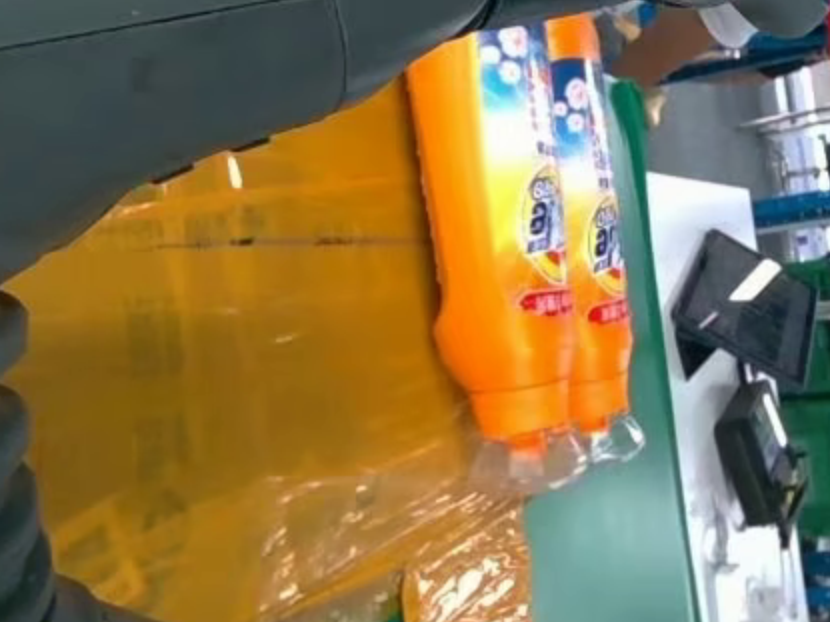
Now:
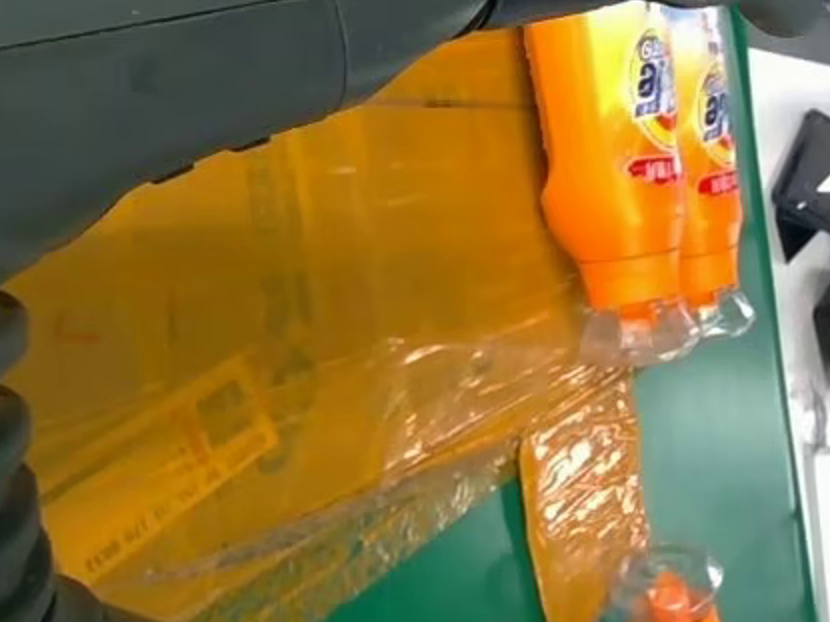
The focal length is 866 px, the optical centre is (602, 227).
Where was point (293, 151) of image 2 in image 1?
[178, 293]
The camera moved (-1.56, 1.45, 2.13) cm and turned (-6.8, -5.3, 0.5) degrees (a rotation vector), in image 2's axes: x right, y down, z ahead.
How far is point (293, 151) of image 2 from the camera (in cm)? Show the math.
In image 1: (178, 293)
Lens distortion: small
Corrected for the turn = (178, 293) rotated by (6.8, 5.3, -0.5) degrees = (274, 193)
Parallax in y = 193 − 151 = 42 px
Pixels from centre = 193 − 227 = -34 px
Depth = (focal length × move down − pixels from centre × move ahead) / parallax = (866 × 1.45 − (-34) × 2.13) / 42 = (1255.7 − (-72.42)) / 42 = 1328.12 / 42 = 31.6 cm
